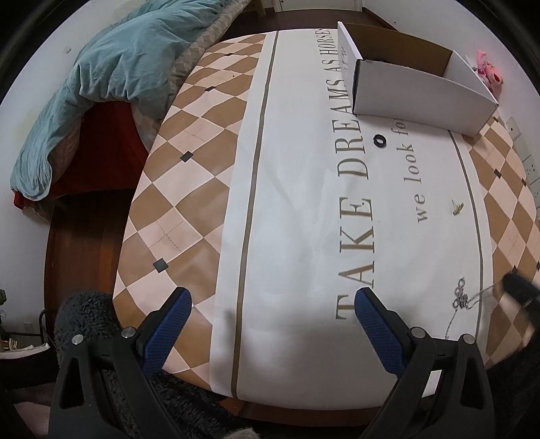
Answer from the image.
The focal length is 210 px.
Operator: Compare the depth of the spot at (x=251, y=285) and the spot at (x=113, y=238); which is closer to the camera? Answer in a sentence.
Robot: Of the spot at (x=251, y=285) and the spot at (x=113, y=238), the one in front from the camera's view is the spot at (x=251, y=285).
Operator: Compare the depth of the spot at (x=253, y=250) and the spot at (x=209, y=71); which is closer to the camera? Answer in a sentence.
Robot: Of the spot at (x=253, y=250) and the spot at (x=209, y=71), the one in front from the camera's view is the spot at (x=253, y=250).
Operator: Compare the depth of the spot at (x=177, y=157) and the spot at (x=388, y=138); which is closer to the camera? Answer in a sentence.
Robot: Of the spot at (x=177, y=157) and the spot at (x=388, y=138), the one in front from the camera's view is the spot at (x=388, y=138).
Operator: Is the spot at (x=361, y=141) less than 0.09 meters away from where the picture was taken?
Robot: Nope
